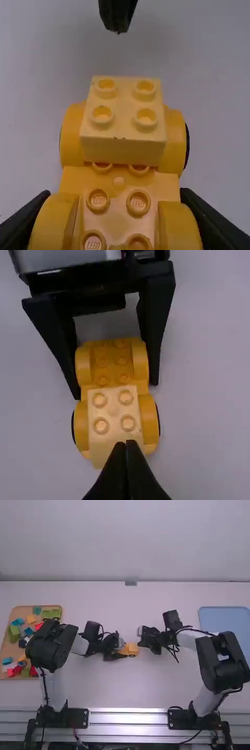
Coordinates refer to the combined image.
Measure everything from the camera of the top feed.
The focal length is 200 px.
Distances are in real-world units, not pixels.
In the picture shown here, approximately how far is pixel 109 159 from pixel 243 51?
15.9cm

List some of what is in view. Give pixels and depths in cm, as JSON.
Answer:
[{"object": "block", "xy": [123, 150], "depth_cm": 7.7}]

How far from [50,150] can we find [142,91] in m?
0.065

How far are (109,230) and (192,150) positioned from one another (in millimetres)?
67

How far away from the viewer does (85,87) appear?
14.3 centimetres

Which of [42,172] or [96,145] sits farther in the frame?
[42,172]

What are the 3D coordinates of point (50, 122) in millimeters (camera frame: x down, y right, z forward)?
(-1, -47, 125)

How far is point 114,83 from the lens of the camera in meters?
0.085

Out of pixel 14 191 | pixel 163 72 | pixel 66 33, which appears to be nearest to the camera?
pixel 14 191

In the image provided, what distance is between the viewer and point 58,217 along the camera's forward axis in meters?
0.065

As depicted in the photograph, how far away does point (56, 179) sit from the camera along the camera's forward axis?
0.105m

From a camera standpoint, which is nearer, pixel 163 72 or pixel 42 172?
pixel 42 172

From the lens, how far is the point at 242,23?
0.657ft

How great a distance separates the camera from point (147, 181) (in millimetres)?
85

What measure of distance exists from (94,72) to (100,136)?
0.092 m

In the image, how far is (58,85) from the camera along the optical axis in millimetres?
143

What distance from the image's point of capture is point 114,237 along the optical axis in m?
0.074

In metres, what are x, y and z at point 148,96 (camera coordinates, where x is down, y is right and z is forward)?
(-0.011, 0.009, 0.081)
